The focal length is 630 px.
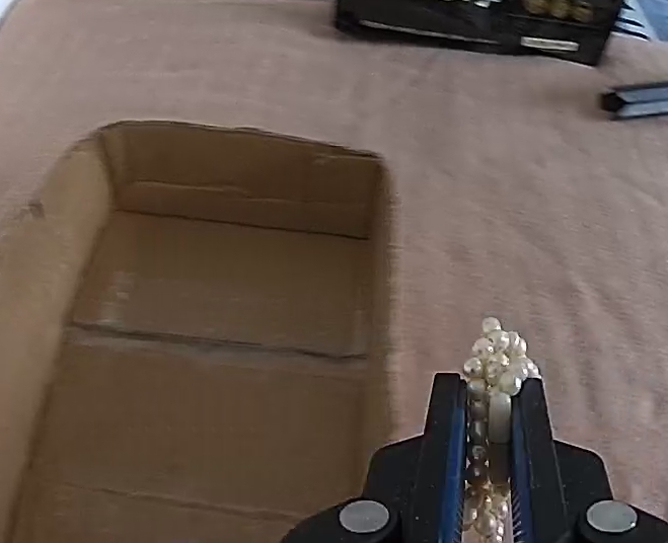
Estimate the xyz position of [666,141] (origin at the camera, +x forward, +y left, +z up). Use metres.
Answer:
(0.427, -0.254, 0.101)

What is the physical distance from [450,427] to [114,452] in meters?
0.213

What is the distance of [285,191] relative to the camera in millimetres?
330

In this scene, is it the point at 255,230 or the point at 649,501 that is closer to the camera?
the point at 649,501

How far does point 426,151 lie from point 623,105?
0.167 metres

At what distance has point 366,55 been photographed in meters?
0.468

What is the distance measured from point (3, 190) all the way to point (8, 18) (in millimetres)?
204

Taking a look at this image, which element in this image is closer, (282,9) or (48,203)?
(48,203)

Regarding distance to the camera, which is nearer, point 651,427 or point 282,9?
point 651,427

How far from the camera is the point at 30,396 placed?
0.271 m

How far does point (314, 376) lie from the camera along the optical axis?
294 mm

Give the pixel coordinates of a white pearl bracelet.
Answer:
(499, 367)

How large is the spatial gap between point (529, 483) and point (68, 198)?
28.3cm

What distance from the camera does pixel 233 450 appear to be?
0.270 meters

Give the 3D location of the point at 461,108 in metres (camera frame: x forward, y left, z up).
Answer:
(0.435, -0.090, 0.118)

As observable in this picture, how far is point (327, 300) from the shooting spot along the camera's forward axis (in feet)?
1.052

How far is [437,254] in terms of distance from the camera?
34.9cm

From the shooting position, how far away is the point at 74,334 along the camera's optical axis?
0.302 metres

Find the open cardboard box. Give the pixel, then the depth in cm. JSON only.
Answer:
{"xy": [216, 367], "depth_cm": 29.5}
